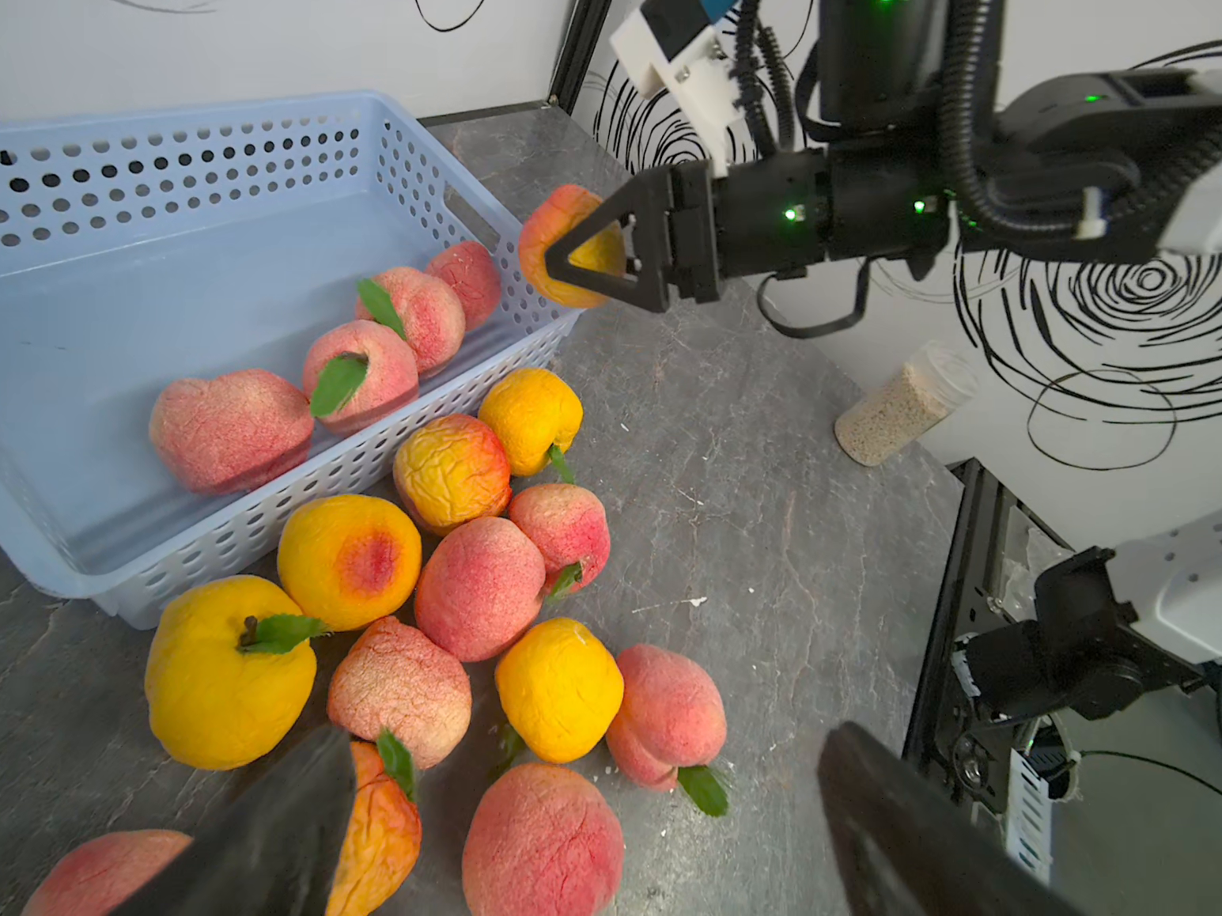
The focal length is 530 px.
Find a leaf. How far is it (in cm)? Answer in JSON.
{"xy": [344, 373], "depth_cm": 30.1}
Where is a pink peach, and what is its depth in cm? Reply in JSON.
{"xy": [233, 426], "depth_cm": 27.2}
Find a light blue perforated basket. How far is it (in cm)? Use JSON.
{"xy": [59, 265], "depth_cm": 34.0}
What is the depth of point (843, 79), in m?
0.240
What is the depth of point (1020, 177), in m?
0.226
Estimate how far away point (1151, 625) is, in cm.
34.6
